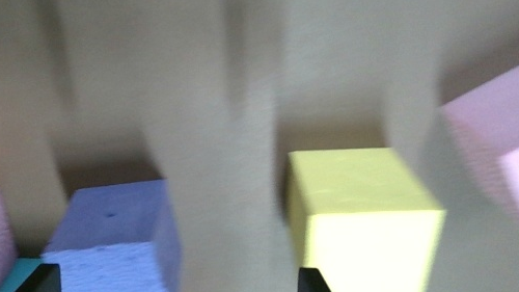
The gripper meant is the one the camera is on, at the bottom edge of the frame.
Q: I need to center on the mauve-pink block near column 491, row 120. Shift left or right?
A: Right
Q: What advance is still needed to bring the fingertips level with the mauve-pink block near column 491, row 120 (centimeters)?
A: About 3.9 cm
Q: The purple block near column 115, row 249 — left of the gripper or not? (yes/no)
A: Yes
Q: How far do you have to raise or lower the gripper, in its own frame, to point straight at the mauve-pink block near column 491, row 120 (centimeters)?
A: 6.7 cm up
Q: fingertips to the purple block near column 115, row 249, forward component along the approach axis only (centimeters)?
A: About 3.8 cm
